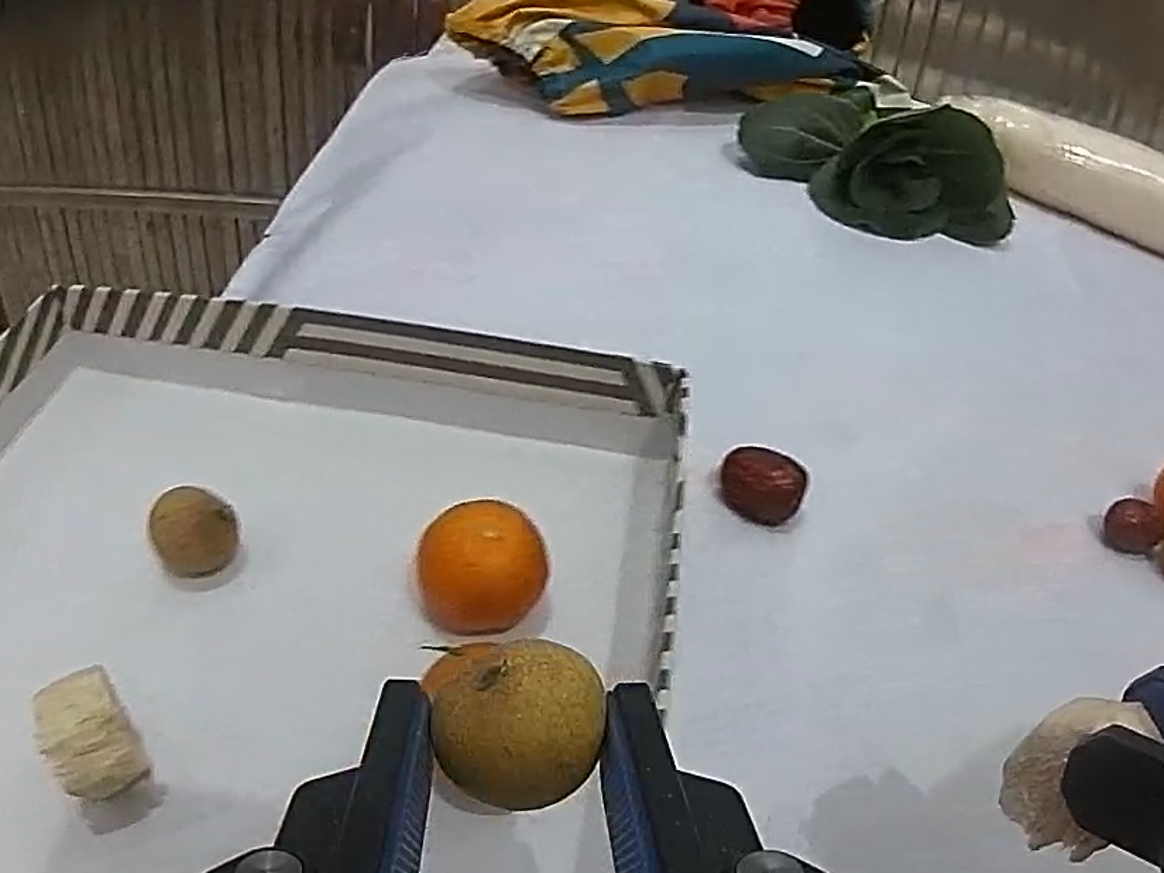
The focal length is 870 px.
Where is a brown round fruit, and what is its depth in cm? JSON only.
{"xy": [761, 480], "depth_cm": 25.7}
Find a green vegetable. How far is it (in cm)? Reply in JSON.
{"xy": [910, 174], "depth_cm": 43.5}
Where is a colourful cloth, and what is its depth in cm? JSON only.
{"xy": [769, 14], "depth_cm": 53.4}
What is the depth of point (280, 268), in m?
0.369
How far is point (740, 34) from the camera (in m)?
0.489
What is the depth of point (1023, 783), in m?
0.129
